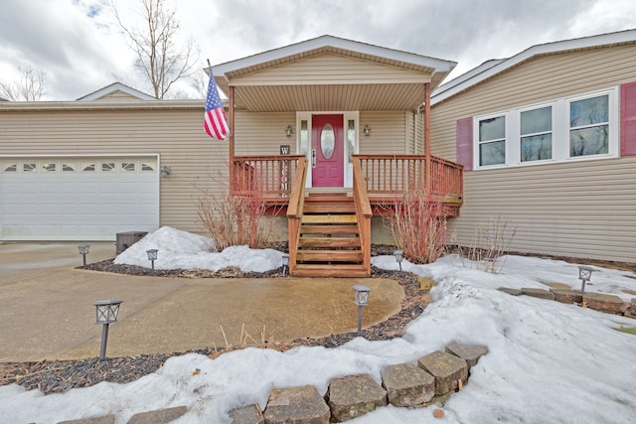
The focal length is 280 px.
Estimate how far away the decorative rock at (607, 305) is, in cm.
261.5
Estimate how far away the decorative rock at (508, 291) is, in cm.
284.6
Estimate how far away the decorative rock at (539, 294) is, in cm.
280.5
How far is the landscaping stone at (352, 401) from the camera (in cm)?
134.0
